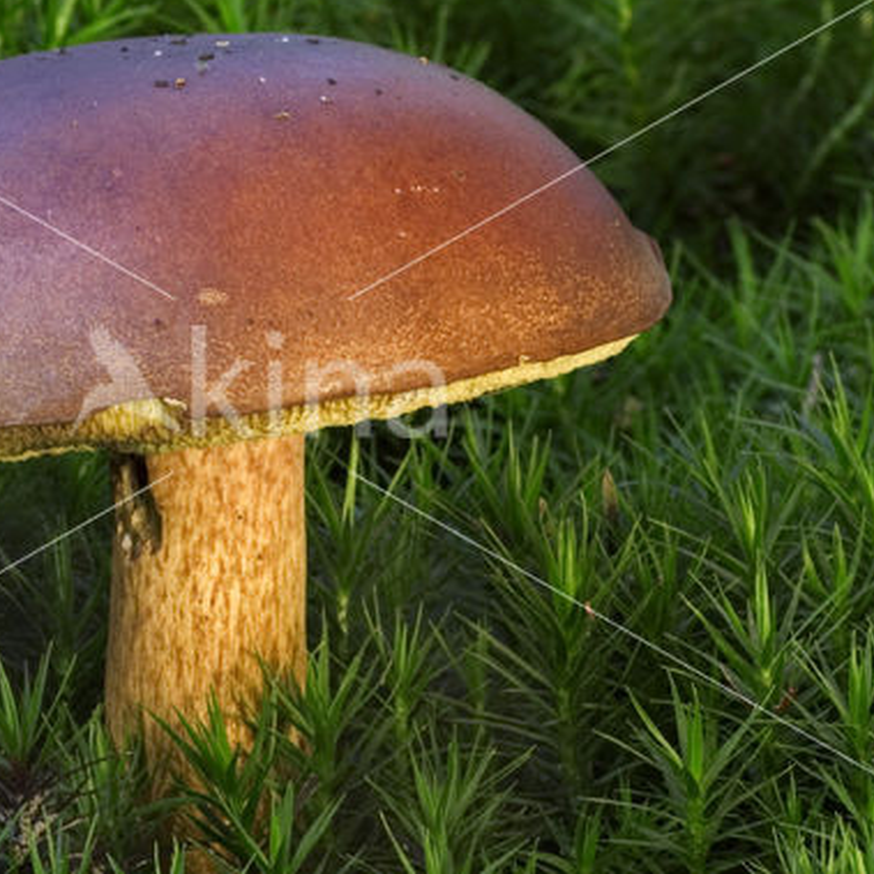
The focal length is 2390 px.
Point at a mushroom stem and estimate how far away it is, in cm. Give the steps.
Position in the image: (206, 586)
Edges: (155, 759), (245, 443)
Size in the image = sqrt((245 - 155)^2 + (759 - 443)^2) = 329 px
True size: about 3.7 cm
Depth = focal length * true size / size in the image = 2390 * 3.7 / 329 = 26.9 cm
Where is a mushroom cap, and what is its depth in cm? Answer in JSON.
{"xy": [176, 257], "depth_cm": 22.4}
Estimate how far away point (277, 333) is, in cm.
22.2
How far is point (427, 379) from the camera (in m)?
0.226
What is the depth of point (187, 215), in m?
0.227
